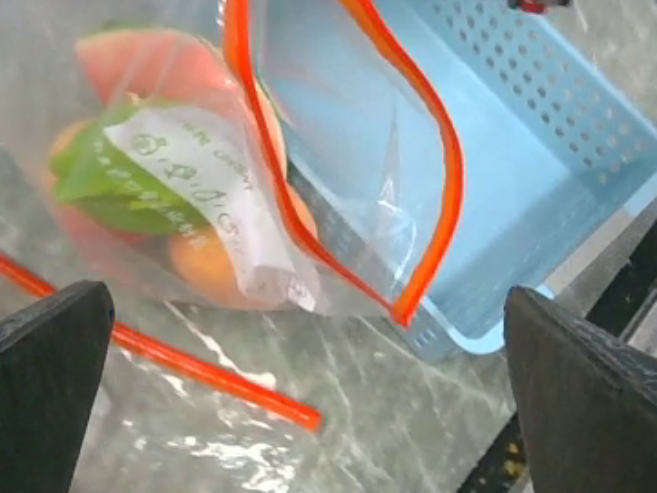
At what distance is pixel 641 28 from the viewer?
60.5 cm

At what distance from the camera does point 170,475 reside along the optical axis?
414 mm

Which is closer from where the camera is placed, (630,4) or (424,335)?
(424,335)

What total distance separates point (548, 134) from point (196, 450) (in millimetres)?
333

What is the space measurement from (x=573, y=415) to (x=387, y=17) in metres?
0.493

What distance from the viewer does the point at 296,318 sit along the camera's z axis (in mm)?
460

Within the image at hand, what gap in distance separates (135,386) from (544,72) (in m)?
0.344

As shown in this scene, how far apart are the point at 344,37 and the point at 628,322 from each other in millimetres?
297

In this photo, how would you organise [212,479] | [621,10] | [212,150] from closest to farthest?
[212,150] < [212,479] < [621,10]

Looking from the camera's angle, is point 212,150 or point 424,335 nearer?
point 212,150

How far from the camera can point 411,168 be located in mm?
510

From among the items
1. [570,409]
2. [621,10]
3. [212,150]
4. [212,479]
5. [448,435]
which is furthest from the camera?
[621,10]

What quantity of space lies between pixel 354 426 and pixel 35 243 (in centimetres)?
22.8

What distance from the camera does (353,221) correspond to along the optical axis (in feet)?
1.363

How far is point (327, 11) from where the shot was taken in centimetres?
54.5

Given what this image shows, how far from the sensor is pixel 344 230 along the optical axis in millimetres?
414

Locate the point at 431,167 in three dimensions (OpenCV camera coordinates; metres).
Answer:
(0.074, -0.057, 0.513)

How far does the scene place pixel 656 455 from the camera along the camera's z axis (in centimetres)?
8.0

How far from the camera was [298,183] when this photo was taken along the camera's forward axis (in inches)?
15.99

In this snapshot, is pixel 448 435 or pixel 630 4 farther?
pixel 630 4

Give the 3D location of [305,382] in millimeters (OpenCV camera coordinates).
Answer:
(-14, 84, 447)

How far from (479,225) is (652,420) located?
0.430 meters

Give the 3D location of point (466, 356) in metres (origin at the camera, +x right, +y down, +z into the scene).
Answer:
(0.090, 0.072, 0.471)
